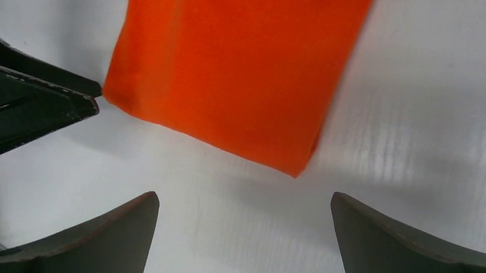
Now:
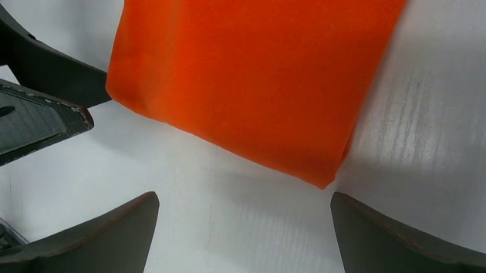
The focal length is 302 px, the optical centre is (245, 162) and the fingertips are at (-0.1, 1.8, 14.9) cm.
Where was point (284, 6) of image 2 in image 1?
[265, 28]
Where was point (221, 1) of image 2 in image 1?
[213, 21]
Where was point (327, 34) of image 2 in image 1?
[299, 51]
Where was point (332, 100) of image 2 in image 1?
[303, 104]
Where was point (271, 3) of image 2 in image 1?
[255, 25]
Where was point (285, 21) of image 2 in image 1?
[265, 39]
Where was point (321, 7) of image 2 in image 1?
[295, 30]
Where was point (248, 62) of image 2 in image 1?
[234, 72]
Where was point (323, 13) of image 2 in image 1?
[297, 35]
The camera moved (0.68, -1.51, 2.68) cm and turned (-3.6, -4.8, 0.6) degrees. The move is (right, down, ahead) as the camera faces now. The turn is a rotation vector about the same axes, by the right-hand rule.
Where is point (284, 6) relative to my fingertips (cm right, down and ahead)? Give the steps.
Match in image 1: (265, 28)
Lens distortion: small
With the camera's turn undone = (265, 28) rotated by (3.6, 4.8, -0.6) degrees = (290, 3)
Shift in x = 290 − 284 = 6 px, too small to triangulate
Depth ≈ 14.4 cm
Right of the camera = (x − centre x) × depth / focal length = (284 − 245) × 14.4 / 302 = 1.9 cm
Down from the camera = (y − centre y) × depth / focal length = (6 − 162) × 14.4 / 302 = -7.4 cm
Offset = (right, down, depth) − fingertips = (1.9, -7.4, 14.4) − (-0.1, 1.8, 14.9) = (2.0, -9.2, -0.5) cm
Is that point where the fingertips would close? no
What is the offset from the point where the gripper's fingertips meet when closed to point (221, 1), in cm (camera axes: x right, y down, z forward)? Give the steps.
Match in image 1: (213, 21)
Lens distortion: small
With the camera's turn undone = (213, 21) rotated by (3.6, 4.8, -0.6) degrees = (236, -2)
Shift in x = 236 − 221 = 15 px
Pixels from centre = 236 − 245 = -9 px
Depth = (focal length × move right − pixels from centre × move ahead) / shift = (302 × 0.68 − (-9) × 2.68) / 15 = (205.36 − (-24.12)) / 15 = 229.48 / 15 = 15.3 cm
Right of the camera = (x − centre x) × depth / focal length = (221 − 245) × 15.3 / 302 = -1.2 cm
Down from the camera = (y − centre y) × depth / focal length = (1 − 162) × 15.3 / 302 = -8.2 cm
Offset = (right, down, depth) − fingertips = (-1.2, -8.2, 15.3) − (-0.1, 1.8, 14.9) = (-1.1, -10.0, 0.4) cm
Is that point where the fingertips would close? no
